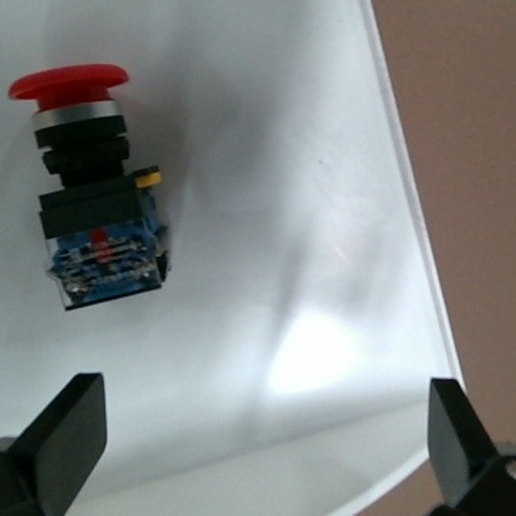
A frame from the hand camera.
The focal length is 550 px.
- EE vertical move in image to aim at the red-capped button @ (x=84, y=181): up
- gripper approach distance the red-capped button @ (x=84, y=181): 3 cm
- the red-capped button @ (x=84, y=181) left/right from fingers: 6 cm left
